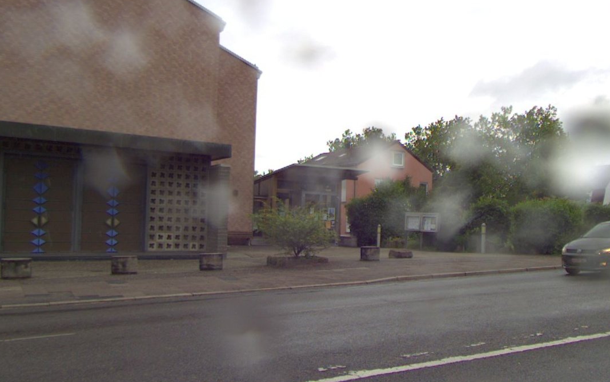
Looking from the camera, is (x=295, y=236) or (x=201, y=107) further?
(x=201, y=107)

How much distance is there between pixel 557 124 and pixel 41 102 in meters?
56.3

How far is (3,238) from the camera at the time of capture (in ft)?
59.2

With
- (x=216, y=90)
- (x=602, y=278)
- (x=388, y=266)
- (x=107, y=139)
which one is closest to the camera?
(x=602, y=278)

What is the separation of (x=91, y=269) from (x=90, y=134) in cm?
597

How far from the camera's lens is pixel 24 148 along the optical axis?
18263 millimetres

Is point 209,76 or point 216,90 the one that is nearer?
point 209,76

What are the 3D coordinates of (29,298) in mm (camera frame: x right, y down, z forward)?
(-4797, 1807, 10115)

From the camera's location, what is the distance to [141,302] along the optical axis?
9761mm

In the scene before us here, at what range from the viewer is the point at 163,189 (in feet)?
67.2

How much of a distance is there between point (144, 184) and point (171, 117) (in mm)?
5078

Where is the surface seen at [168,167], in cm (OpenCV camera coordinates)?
(-488, -82, 2052)

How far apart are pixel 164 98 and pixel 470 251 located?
1388cm

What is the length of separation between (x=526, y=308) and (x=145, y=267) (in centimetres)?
978

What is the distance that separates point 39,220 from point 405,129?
65305mm

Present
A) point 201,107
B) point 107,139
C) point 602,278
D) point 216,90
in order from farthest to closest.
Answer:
point 216,90 > point 201,107 > point 107,139 > point 602,278

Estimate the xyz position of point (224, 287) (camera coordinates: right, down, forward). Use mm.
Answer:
(-1638, 1921, 11635)

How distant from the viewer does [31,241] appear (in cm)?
1843

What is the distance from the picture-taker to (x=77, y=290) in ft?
35.6

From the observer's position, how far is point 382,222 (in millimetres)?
29304

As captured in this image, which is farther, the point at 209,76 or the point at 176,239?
the point at 209,76

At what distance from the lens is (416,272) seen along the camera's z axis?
14.1 meters

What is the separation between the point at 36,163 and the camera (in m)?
18.6
